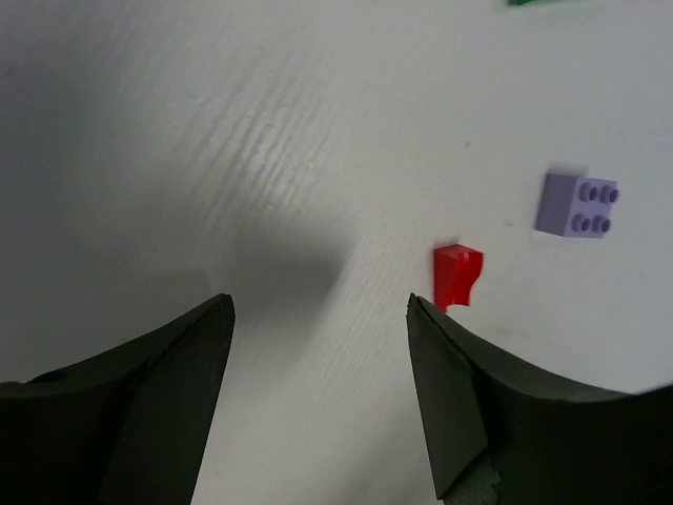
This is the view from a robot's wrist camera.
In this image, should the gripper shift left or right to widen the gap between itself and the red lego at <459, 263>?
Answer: left
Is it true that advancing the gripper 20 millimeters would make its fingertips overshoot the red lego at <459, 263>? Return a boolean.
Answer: False
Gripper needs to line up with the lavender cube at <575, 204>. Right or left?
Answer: right
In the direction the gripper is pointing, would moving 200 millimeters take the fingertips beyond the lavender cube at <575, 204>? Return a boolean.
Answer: True
